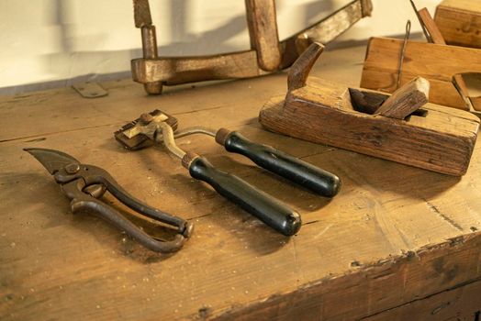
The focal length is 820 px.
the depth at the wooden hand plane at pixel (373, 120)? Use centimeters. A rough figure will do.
Around 88cm.
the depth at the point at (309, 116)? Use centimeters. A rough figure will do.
Around 92cm.
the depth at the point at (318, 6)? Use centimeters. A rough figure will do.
Around 128cm.
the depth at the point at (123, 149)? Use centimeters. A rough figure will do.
Around 93cm.
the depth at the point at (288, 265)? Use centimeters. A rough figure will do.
Around 74cm.
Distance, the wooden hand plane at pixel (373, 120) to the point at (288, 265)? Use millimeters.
Around 223mm.
